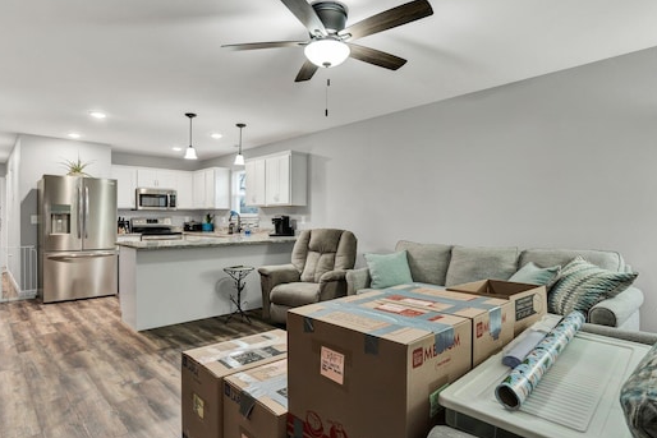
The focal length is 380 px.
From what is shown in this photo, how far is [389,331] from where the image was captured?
0.97 m

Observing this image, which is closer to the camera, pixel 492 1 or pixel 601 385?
pixel 601 385

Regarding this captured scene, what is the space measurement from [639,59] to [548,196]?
1.17 metres

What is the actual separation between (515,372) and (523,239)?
2942 mm

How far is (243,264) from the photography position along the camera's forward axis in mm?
4588

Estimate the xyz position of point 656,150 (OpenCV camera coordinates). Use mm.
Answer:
(2423, -508, 2921)

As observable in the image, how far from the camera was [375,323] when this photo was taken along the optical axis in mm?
1034

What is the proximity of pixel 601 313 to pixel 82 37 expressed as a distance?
3.78 m

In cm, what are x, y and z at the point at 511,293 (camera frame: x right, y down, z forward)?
(76, 31, 159)

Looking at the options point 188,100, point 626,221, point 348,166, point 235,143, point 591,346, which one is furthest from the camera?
point 235,143

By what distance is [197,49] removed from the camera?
2792mm

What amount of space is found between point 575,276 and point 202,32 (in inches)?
119

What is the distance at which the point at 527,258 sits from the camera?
3.25 m

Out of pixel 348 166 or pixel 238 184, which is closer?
pixel 348 166

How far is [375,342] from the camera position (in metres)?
0.94

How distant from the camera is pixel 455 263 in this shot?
358 centimetres

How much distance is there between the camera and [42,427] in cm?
208

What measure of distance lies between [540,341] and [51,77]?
4078mm

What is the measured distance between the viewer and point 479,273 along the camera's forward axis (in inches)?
133

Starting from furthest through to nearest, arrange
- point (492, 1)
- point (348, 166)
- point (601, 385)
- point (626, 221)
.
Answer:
point (348, 166) > point (626, 221) > point (492, 1) > point (601, 385)

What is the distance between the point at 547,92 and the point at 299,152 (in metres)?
3.21

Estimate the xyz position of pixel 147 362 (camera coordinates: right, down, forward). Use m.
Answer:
(-1.51, 1.19, 3.04)

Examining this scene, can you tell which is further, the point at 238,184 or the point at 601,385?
the point at 238,184
